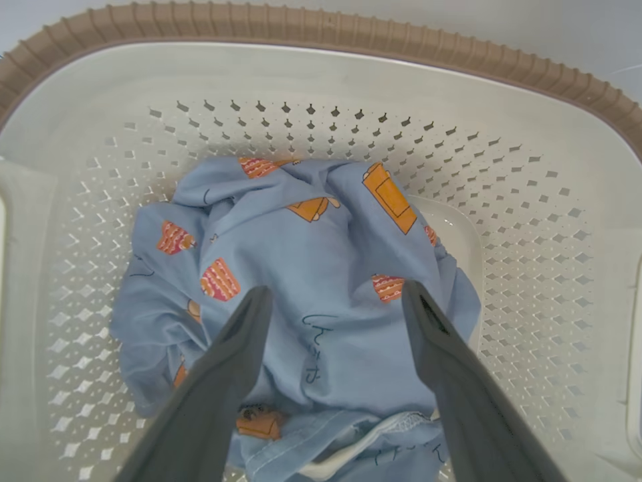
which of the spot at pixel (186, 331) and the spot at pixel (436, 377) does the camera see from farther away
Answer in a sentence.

Between the spot at pixel (186, 331) and the spot at pixel (436, 377), the more distant from the lens is the spot at pixel (186, 331).

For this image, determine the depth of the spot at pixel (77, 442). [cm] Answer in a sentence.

Measured from the camera, the spot at pixel (77, 442) is 15.7 centimeters away.

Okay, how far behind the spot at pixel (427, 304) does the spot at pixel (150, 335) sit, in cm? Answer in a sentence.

Measured from the camera, the spot at pixel (150, 335) sits behind the spot at pixel (427, 304) by 9.3 centimeters.

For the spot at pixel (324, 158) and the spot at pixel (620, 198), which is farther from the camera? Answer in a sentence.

Comparing how far the spot at pixel (324, 158) and the spot at pixel (620, 198) are from the camera, the farther is the spot at pixel (324, 158).

